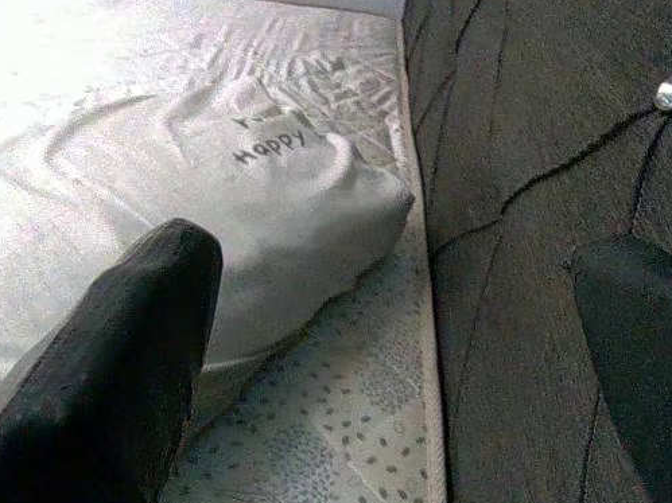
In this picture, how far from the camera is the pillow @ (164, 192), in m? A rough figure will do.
Approx. 0.43 m.
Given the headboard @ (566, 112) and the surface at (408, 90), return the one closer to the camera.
The headboard @ (566, 112).
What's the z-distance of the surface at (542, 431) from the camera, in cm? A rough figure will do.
Approx. 30 cm.
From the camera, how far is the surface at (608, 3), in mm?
Approx. 274 mm.
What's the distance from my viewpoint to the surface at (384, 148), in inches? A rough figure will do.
Approx. 32 in.
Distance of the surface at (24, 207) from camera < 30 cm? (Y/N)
N.
